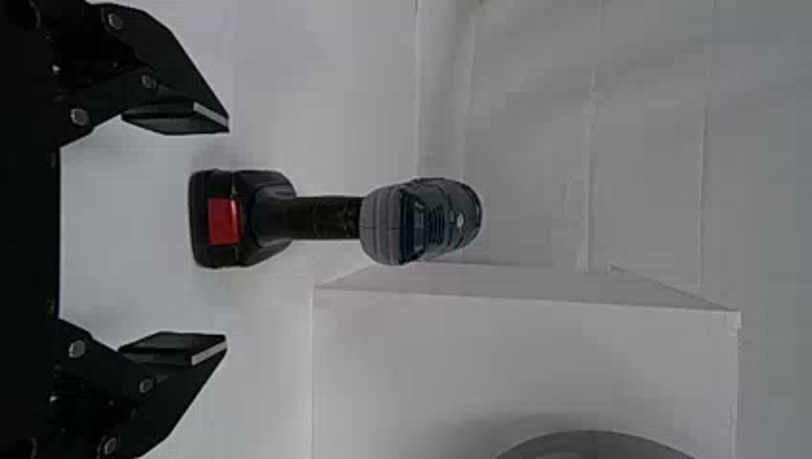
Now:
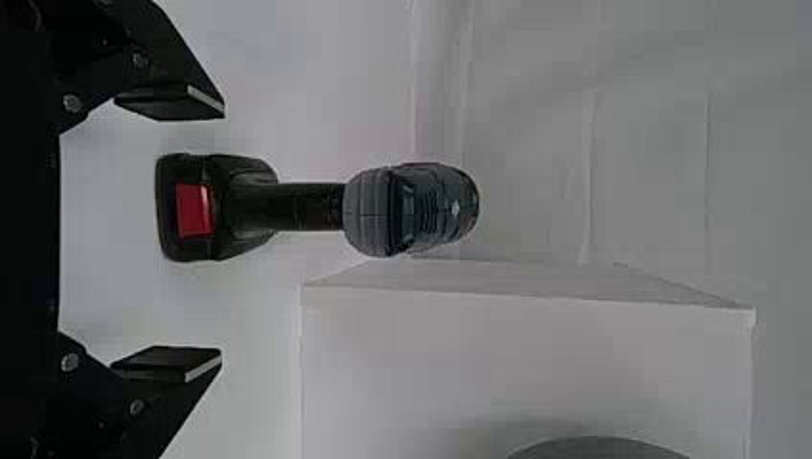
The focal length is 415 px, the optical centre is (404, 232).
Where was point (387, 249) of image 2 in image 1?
[400, 258]
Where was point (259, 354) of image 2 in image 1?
[275, 353]
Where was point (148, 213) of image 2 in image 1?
[182, 224]
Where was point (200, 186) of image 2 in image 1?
[230, 199]
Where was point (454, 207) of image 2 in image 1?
[459, 220]
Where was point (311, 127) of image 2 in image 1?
[322, 138]
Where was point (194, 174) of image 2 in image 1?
[224, 189]
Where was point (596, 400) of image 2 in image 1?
[591, 398]
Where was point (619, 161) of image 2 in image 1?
[618, 167]
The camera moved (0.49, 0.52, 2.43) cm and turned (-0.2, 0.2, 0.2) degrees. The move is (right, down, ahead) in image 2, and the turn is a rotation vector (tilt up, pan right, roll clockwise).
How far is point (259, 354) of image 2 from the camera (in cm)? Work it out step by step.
In image 1: (275, 353)
Lens distortion: small
Without the rotation = (275, 353) rotated by (0.2, -0.2, -0.2) degrees = (274, 352)
Disparity in x = 274 − 259 = 15 px
Pixels from centre = 274 − 404 = -130 px
Depth = (focal length × move right − pixels from centre × move ahead) ÷ disparity = (415 × 0.49 − (-130) × 2.43) ÷ 15 = (203.35 − (-315.9)) ÷ 15 = 519.25 ÷ 15 = 34.6 cm
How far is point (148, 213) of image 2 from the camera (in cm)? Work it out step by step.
In image 1: (182, 224)
Lens distortion: small
Without the rotation = (182, 224) rotated by (0.2, -0.2, -0.2) degrees = (180, 223)
Disparity in x = 180 − 148 = 32 px
Pixels from centre = 180 − 404 = -224 px
Depth = (focal length × move right − pixels from centre × move ahead) ÷ disparity = (415 × 0.49 − (-224) × 2.43) ÷ 32 = (203.35 − (-544.32)) ÷ 32 = 747.67 ÷ 32 = 23.4 cm
